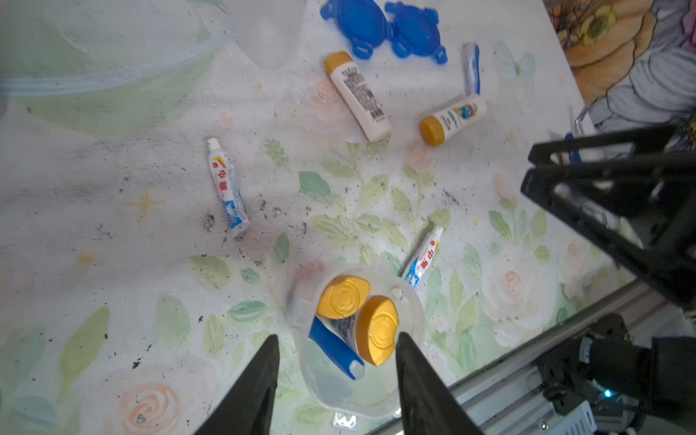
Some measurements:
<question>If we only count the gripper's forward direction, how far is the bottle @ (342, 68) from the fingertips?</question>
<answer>~11.9 inches.</answer>
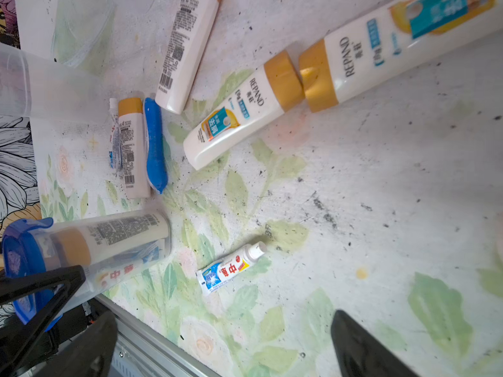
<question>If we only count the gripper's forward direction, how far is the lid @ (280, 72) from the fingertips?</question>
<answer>~4.8 inches.</answer>
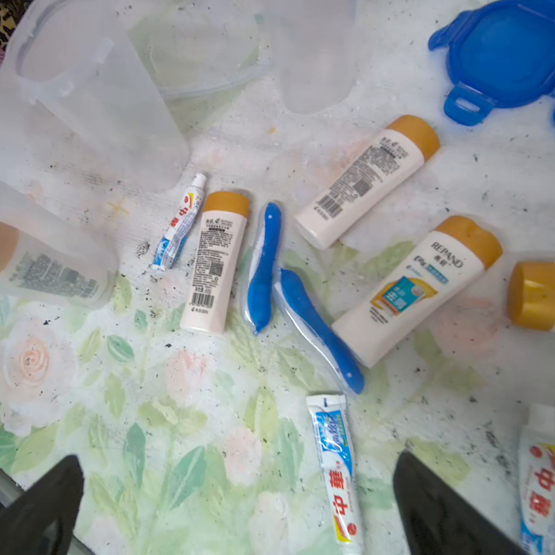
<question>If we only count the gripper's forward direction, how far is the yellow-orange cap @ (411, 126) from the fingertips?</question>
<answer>~8.2 inches.</answer>
